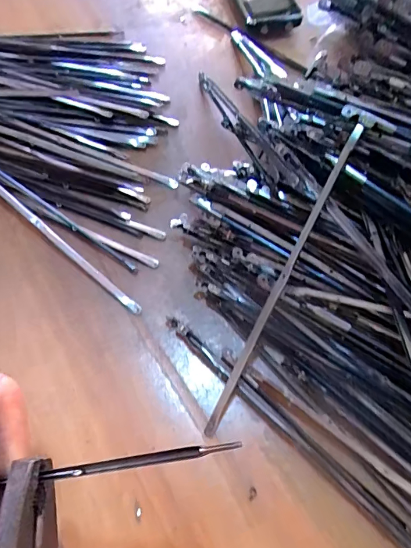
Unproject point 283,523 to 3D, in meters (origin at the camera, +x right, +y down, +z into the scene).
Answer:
(0.038, 0.121, 0.195)

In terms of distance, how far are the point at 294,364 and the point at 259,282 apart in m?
0.051

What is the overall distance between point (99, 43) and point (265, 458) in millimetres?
359

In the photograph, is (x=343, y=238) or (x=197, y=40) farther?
(x=197, y=40)

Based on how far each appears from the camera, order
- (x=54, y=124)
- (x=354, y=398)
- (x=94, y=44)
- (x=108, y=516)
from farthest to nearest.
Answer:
1. (x=94, y=44)
2. (x=54, y=124)
3. (x=354, y=398)
4. (x=108, y=516)

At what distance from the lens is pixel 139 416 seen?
21.9 centimetres

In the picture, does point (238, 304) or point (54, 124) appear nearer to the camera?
point (238, 304)

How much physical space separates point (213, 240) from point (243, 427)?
11.2 cm

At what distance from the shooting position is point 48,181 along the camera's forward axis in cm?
29.0

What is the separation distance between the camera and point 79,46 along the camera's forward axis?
0.358 m

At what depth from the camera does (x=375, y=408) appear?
0.215 m

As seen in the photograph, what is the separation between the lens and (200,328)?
0.244m

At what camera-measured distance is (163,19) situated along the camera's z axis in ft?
1.273

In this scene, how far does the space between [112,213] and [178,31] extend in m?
0.211

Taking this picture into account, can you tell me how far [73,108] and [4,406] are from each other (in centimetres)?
23.7

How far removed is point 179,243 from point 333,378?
0.417 ft

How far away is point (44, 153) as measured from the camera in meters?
0.293

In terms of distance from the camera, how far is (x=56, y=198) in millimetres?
282

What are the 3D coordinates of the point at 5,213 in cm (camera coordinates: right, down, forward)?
(-13.8, -4.2, 27.7)

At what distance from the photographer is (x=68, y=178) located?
28.8 centimetres

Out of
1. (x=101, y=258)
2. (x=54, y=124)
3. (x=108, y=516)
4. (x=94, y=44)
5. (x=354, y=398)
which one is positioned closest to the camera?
(x=108, y=516)

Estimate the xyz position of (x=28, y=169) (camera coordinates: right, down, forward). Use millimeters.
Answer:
(-127, -75, 290)

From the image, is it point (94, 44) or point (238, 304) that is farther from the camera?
point (94, 44)
